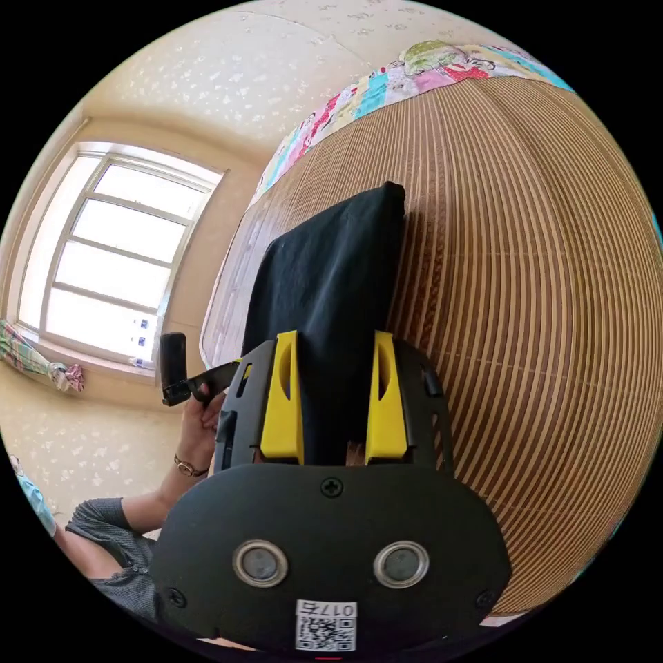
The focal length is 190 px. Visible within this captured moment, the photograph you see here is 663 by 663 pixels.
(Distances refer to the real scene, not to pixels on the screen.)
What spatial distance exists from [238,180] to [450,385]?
193.3 cm

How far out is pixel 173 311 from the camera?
3.875 feet

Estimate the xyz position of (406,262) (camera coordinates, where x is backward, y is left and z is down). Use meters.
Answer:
(-0.150, -0.063, -0.065)

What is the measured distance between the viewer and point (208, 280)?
50.99 inches

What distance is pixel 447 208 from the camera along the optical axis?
0.409 ft

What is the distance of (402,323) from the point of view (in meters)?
0.144

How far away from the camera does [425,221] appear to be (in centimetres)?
13.9

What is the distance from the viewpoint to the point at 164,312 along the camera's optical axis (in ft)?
3.728

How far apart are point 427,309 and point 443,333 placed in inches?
0.86

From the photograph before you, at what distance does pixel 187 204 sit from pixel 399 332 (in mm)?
2029

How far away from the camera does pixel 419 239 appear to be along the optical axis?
143 millimetres

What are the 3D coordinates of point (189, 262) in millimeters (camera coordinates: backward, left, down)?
(-1176, 1086, -581)

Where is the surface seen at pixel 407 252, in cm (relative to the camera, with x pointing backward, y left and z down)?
(-15.0, -6.6, -7.5)

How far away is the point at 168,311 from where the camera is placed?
1.159 m

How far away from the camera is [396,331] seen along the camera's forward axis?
0.148 metres

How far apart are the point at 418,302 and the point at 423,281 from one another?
0.057 feet

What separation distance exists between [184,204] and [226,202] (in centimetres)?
43.8
